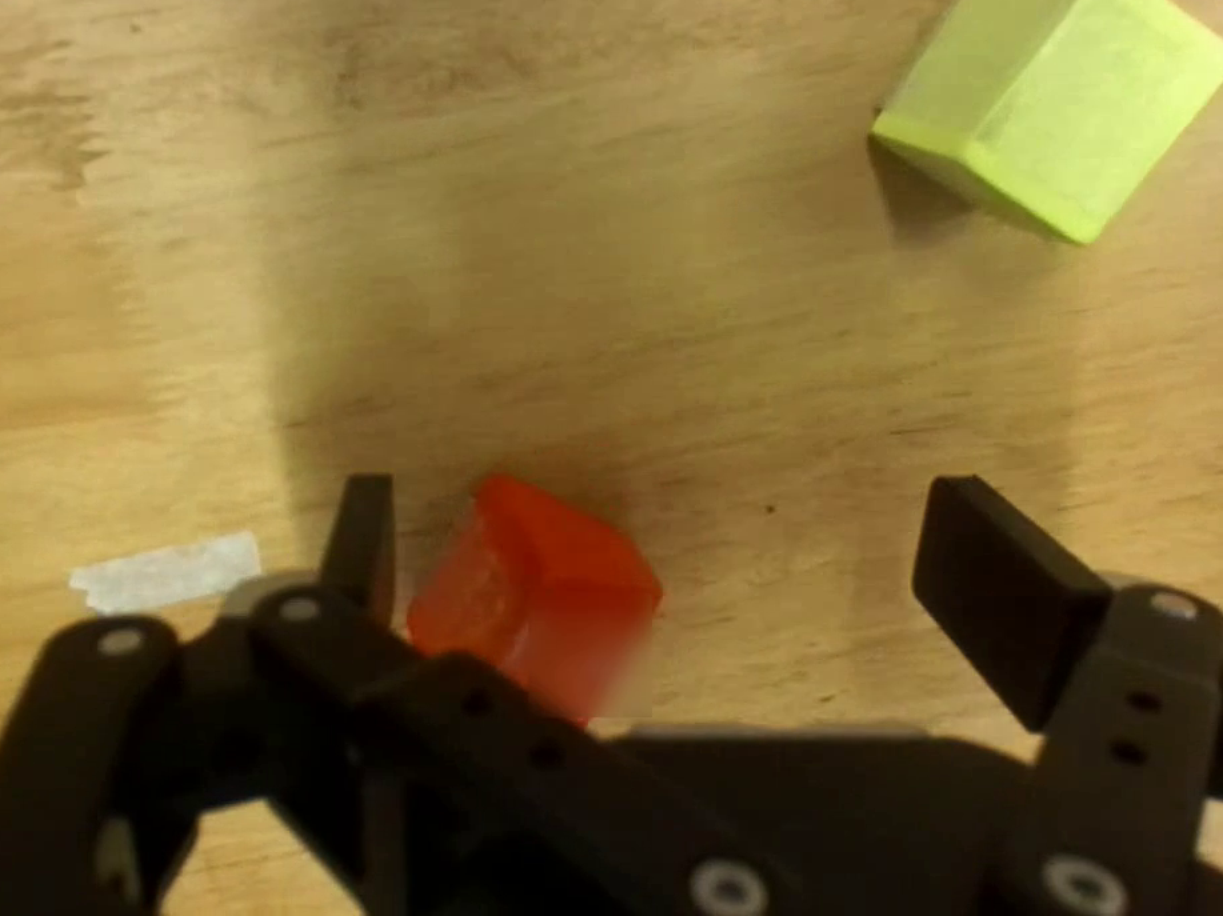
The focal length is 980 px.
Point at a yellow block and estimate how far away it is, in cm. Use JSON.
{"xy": [1075, 103], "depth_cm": 15.4}
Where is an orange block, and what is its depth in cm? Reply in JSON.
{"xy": [567, 556], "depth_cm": 17.2}
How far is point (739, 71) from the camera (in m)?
0.18
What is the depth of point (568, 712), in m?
0.17
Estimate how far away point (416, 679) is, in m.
0.09
